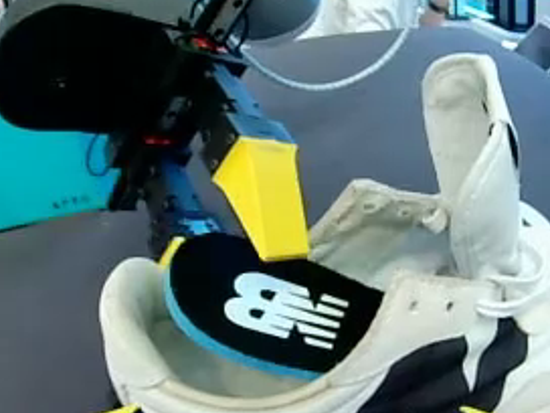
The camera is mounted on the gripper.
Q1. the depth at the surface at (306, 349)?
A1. 13.3 cm

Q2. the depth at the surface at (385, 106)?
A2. 53.9 cm

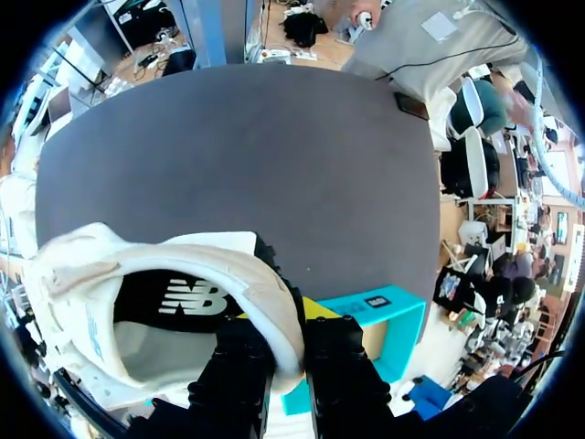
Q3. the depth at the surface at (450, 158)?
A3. 88.3 cm

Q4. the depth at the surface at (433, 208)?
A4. 51.7 cm

